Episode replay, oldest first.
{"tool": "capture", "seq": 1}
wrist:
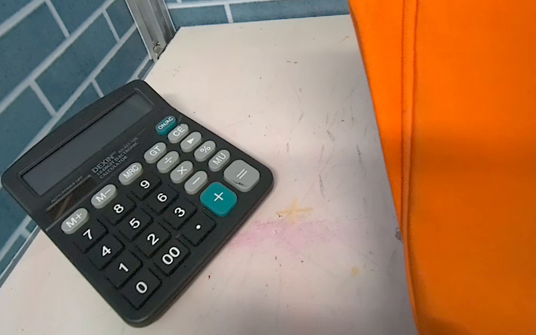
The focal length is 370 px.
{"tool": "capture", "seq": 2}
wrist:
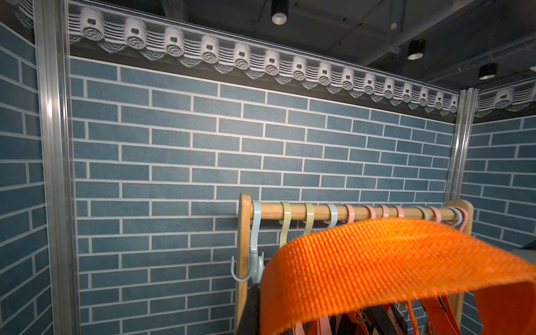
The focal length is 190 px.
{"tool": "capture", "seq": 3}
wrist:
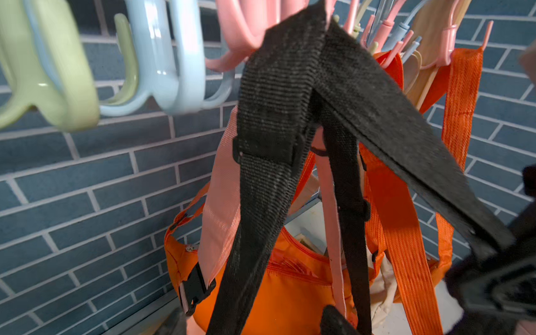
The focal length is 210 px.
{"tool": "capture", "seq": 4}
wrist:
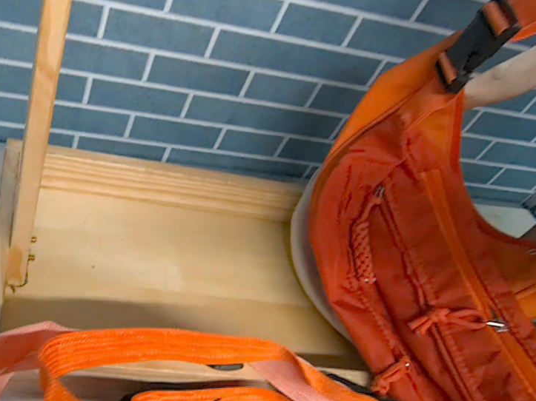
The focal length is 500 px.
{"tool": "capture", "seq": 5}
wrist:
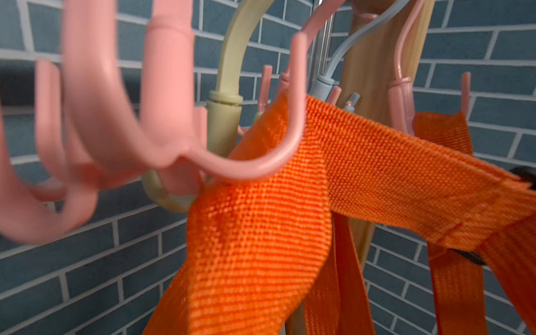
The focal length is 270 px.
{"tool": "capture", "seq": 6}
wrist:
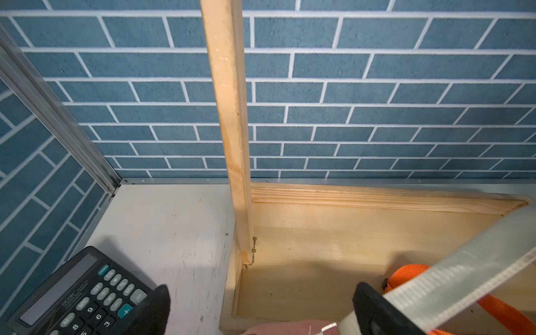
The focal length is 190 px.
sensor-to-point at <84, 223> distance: 16 in.
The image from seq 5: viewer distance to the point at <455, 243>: 4 in.
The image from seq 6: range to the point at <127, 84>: 13 in.
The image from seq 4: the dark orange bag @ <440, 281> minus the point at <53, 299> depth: 3 in.
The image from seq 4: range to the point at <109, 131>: 23 in.
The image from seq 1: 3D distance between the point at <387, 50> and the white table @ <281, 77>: 8 in.
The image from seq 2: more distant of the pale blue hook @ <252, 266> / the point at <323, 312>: The pale blue hook @ <252, 266>.
